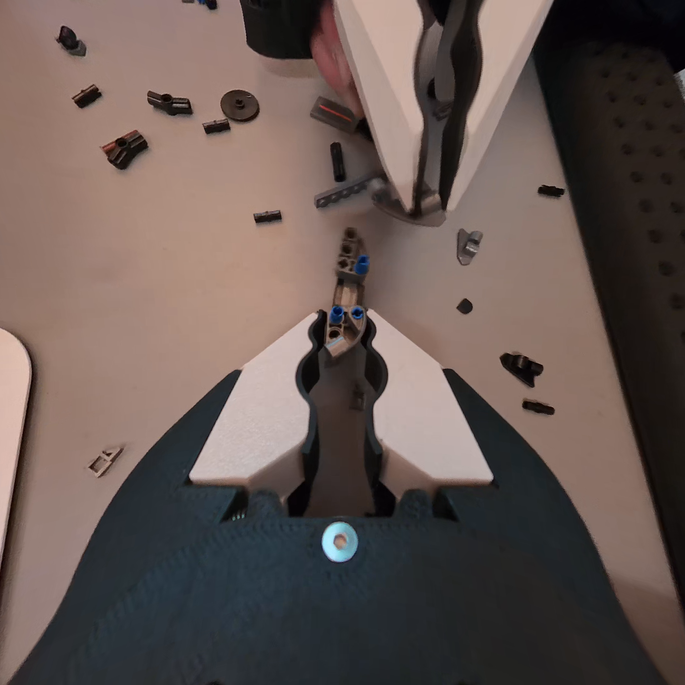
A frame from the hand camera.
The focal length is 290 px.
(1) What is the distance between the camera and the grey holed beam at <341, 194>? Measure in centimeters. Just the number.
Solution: 18.0
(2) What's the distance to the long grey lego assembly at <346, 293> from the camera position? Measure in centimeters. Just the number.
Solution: 13.4
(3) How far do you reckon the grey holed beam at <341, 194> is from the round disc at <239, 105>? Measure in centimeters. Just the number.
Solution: 9.0
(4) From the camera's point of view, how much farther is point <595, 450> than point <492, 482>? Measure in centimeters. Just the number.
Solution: 10.3
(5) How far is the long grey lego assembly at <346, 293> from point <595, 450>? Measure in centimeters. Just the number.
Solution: 17.0
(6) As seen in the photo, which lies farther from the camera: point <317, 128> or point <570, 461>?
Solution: point <317, 128>
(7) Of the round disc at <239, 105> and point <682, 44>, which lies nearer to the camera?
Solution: round disc at <239, 105>
